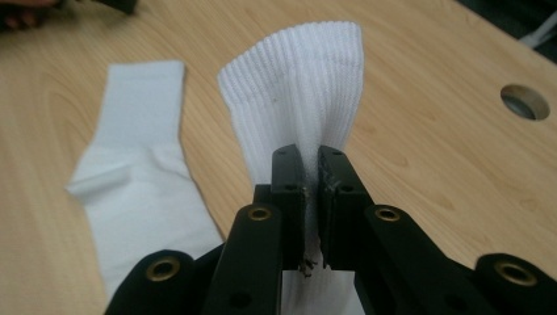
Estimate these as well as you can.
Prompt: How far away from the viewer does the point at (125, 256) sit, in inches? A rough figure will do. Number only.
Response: 8

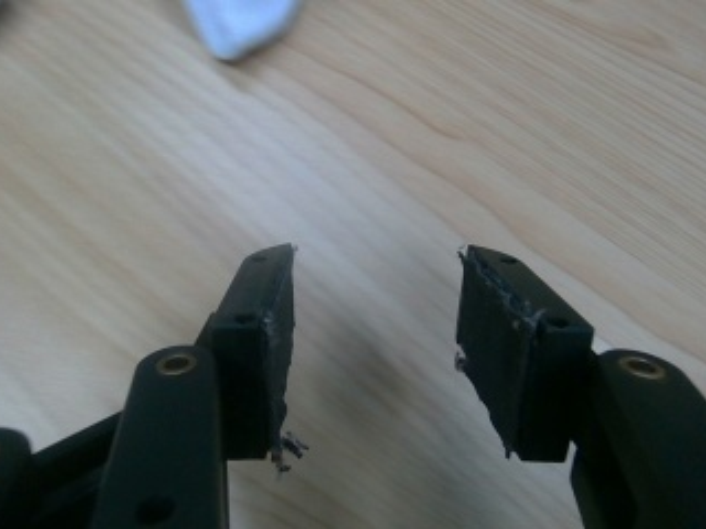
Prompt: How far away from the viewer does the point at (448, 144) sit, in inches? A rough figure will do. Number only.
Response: 6

